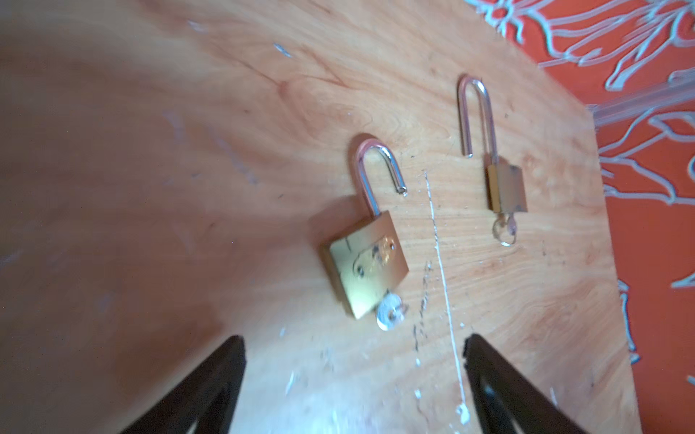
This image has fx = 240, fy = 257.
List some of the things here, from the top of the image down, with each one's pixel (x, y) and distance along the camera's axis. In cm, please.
- brass padlock: [507, 195]; 23.5 cm
- brass padlock: [370, 262]; 13.3 cm

